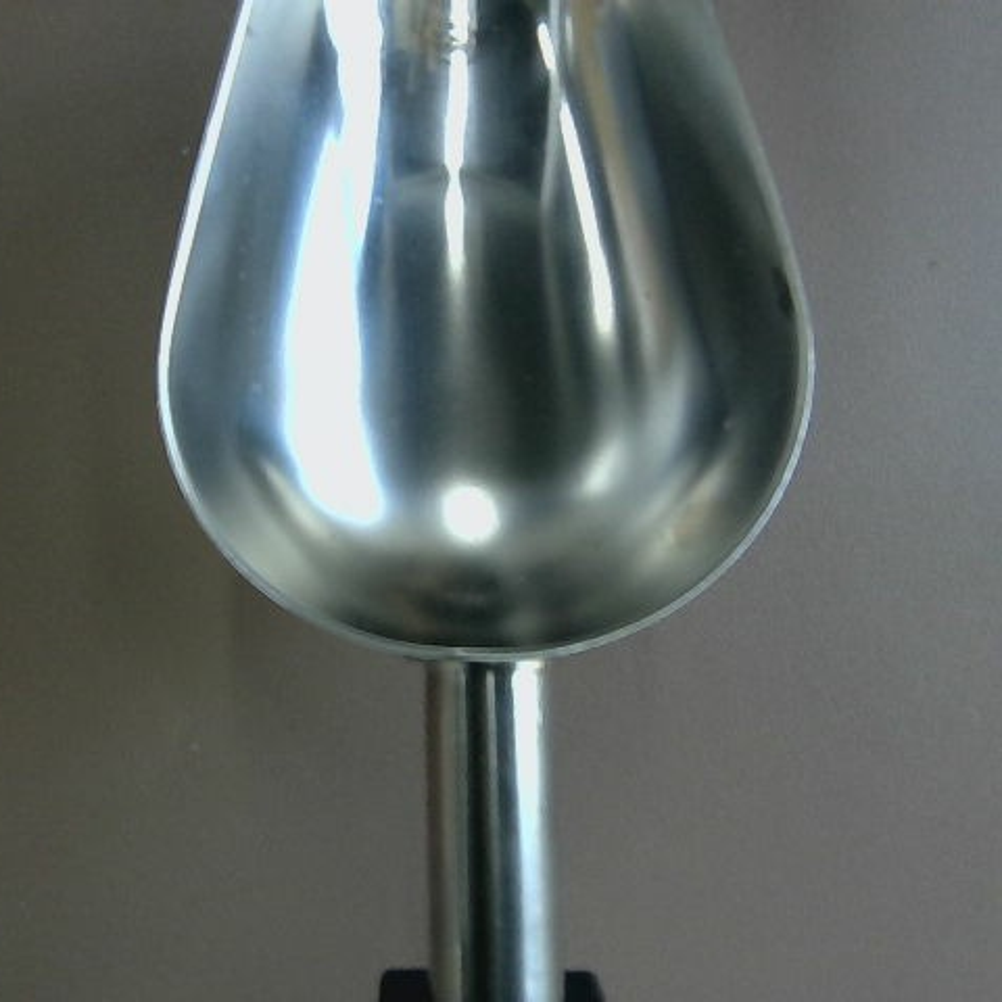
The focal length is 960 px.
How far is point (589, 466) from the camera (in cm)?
13.9
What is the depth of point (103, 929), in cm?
22.1
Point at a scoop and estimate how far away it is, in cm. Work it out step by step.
Location: (483, 366)
Opposite edges: (191, 501), (775, 501)
Apparent span = 775 - 191 = 584 px
Physical span ≈ 8.8 cm
Depth = focal length * physical span / apparent span = 960 * 8.8 / 584 = 14.5 cm
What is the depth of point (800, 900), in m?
0.22
